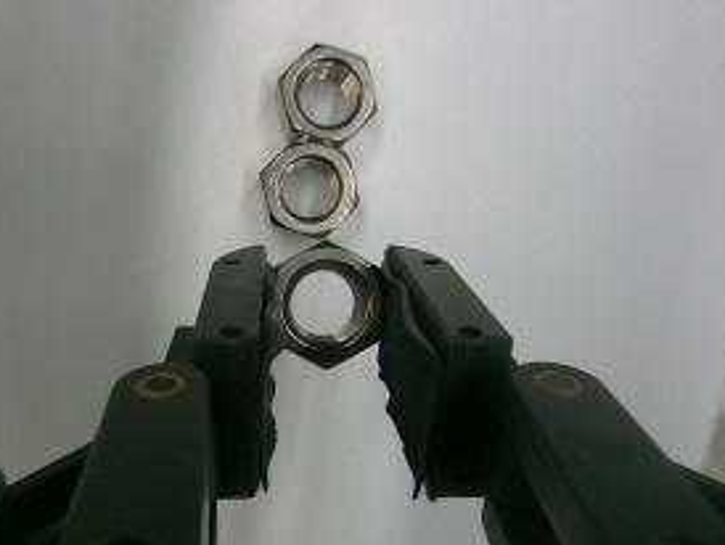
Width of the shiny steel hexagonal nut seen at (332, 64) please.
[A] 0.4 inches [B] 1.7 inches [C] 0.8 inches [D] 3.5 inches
[C]
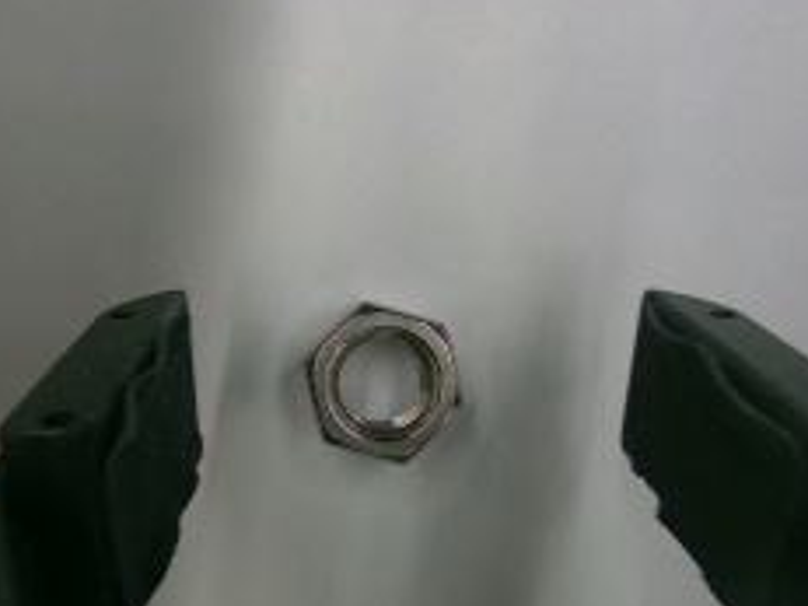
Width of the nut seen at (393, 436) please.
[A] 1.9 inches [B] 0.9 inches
[B]
